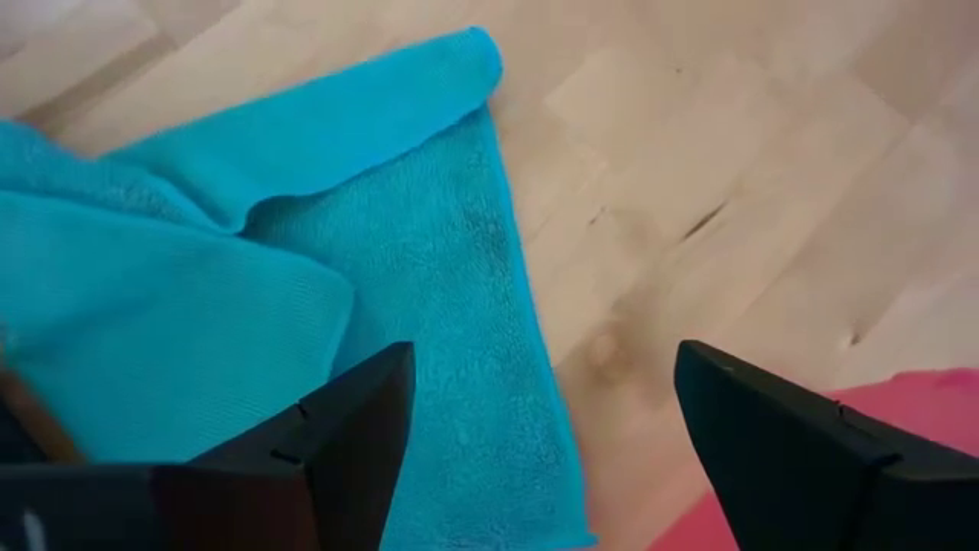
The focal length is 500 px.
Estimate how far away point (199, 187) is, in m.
0.204
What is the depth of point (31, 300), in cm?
18.6
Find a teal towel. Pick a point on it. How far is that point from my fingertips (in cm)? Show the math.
Where the fingertips would meet: pixel (539, 367), depth ≈ 11.0 cm
Teal towel: pixel (283, 238), depth ≈ 21.6 cm
Forward = object depth - fingertip depth = 21.6 - 11.0 = 10.6 cm
Right of the fingertips ≈ -10.2 cm
Down from the fingertips ≈ -3.8 cm
Straight-line distance = √(forward² + right² + down²) = √(10.6² + (-10.2)² + (-3.8)²) = 15.2 cm
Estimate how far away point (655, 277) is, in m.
0.233
